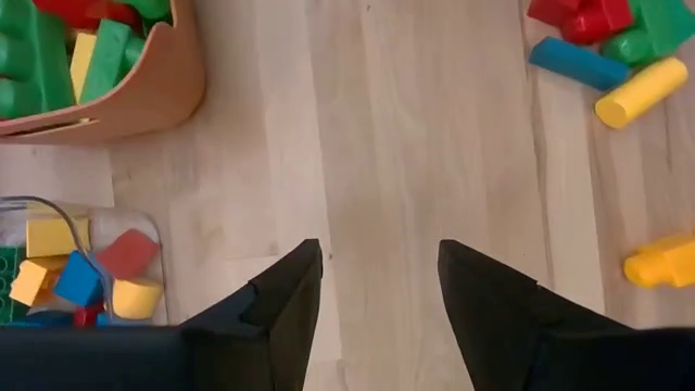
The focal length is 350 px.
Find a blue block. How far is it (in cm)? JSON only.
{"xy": [558, 55], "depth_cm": 28.8}
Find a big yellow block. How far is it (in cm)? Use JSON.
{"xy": [623, 104], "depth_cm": 27.8}
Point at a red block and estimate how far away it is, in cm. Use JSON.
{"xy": [546, 15], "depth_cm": 30.0}
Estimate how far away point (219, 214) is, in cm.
30.5
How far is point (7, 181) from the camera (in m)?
0.305
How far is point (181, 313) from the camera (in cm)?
30.3
